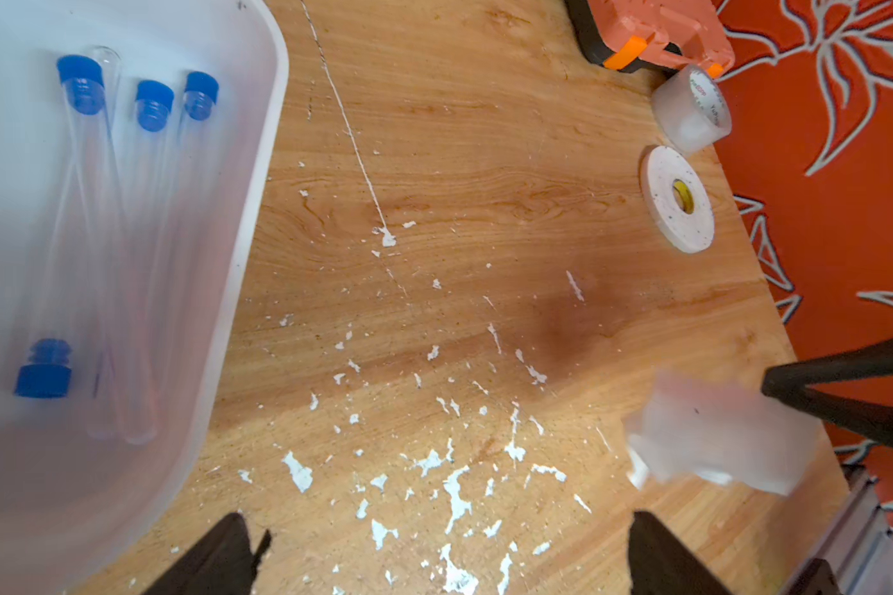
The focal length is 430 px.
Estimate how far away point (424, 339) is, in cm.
27.8
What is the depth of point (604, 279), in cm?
39.4
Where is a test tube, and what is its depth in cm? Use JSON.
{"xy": [117, 287], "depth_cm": 19.5}
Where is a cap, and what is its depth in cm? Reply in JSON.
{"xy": [155, 97], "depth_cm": 22.7}
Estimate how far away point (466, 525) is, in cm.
25.7
